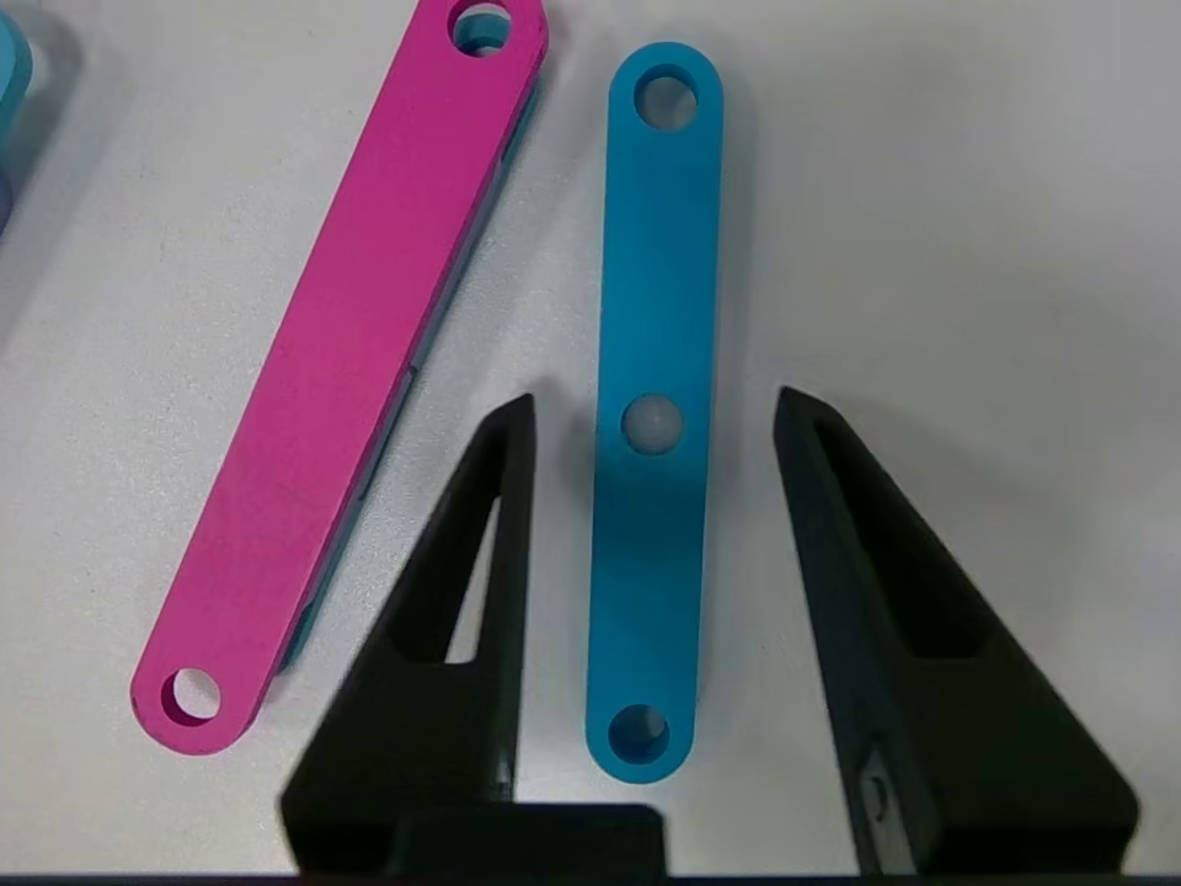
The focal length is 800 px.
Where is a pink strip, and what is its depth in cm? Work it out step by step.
Pixel: (341, 371)
Endpoints: (274, 340), (404, 395)
Size in pixels = √((404 - 274)² + (395 - 340)²) = 141 px
Physical size ≈ 2.1 cm
Distance from the camera = focal length · physical size / size in pixels = 800 · 2.1 / 141 = 11.9 cm
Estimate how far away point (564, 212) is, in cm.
13.1
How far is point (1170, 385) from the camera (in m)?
0.132
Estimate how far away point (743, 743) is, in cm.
13.5
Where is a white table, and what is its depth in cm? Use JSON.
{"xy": [1032, 308], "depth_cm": 13.1}
